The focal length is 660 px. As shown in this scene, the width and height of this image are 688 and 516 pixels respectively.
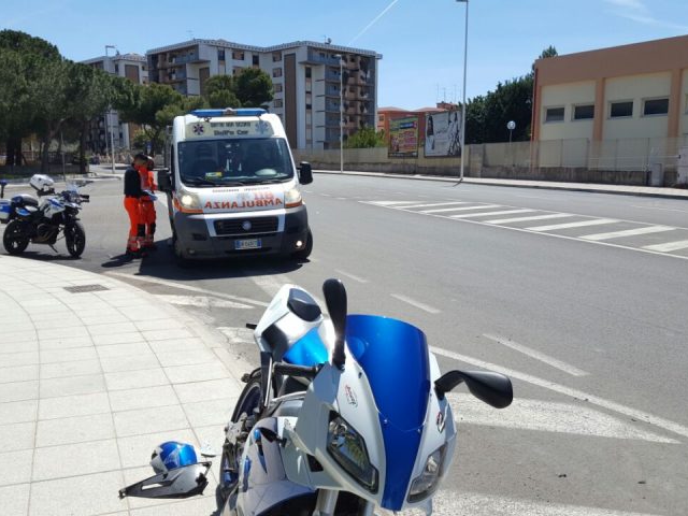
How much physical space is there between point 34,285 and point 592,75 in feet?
129

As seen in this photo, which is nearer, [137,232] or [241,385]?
[241,385]

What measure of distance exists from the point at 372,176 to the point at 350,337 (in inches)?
1867

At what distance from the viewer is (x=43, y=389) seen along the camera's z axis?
490 centimetres

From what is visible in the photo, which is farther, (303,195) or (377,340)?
(303,195)

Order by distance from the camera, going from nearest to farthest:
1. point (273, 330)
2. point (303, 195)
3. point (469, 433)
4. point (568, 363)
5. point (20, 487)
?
point (273, 330)
point (20, 487)
point (469, 433)
point (568, 363)
point (303, 195)

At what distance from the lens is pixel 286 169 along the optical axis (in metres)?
11.3

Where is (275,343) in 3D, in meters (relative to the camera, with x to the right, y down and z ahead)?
(-0.25, 0.32, 2.46)

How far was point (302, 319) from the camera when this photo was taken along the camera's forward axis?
2.33 metres

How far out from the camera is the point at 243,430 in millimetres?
2729

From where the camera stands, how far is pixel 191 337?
625cm

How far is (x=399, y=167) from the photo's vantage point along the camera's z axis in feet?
172

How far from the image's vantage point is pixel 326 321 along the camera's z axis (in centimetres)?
248

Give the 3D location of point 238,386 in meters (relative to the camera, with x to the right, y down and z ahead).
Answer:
(-0.79, 0.95, 4.91)

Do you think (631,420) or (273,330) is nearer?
(273,330)

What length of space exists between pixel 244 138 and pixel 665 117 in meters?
33.8

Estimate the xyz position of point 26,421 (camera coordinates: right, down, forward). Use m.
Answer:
(-2.09, 1.08, 4.34)

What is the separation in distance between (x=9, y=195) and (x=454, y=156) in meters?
29.4

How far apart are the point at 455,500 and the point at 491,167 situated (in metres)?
40.4

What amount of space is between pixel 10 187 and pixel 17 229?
31.7 meters

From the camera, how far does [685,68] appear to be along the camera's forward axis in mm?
36218

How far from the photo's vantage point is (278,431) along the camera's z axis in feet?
6.96

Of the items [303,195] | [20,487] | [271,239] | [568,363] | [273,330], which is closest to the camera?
[273,330]
